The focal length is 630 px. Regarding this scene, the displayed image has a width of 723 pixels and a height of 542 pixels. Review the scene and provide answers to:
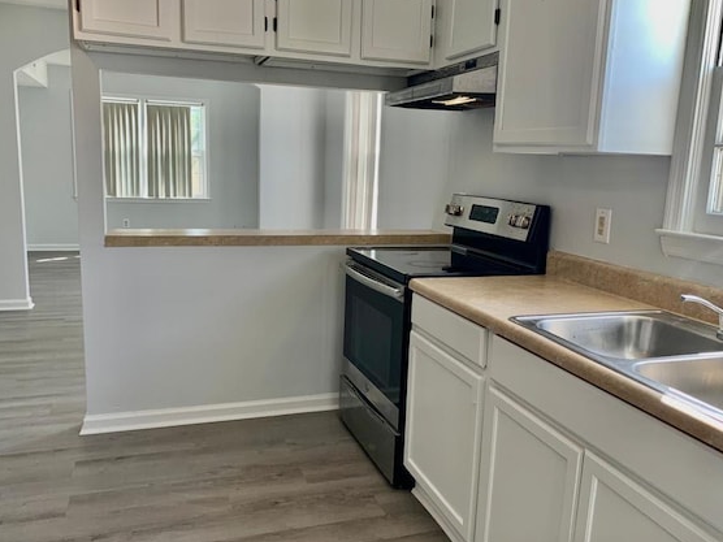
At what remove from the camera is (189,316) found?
316cm

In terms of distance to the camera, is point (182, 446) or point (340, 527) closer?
point (340, 527)

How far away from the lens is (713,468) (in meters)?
1.11

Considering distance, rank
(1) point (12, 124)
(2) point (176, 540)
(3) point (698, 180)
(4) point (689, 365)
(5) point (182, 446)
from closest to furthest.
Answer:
(4) point (689, 365)
(3) point (698, 180)
(2) point (176, 540)
(5) point (182, 446)
(1) point (12, 124)

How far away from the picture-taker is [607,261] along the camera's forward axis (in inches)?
89.1

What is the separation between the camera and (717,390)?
5.04 ft

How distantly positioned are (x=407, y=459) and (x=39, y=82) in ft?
24.2

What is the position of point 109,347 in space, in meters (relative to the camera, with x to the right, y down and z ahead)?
(-1.21, 0.37, 3.07)

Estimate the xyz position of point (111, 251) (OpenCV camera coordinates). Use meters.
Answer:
(-1.17, -0.09, 2.99)

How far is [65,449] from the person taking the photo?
2.90 m

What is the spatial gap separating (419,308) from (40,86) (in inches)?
296

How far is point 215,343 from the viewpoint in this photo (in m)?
3.22

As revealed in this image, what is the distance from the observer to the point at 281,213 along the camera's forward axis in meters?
7.42

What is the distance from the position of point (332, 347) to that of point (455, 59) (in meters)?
1.58

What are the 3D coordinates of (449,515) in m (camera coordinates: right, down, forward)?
(0.30, 0.84, 2.16)

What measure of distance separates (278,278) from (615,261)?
66.0 inches

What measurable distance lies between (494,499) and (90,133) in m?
2.29

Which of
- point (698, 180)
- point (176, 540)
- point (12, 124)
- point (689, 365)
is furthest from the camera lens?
point (12, 124)

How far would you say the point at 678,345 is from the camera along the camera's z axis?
178cm

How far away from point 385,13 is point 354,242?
3.64ft

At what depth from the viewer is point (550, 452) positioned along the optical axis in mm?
1604

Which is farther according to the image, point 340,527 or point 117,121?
point 117,121

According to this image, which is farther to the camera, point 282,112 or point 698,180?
point 282,112
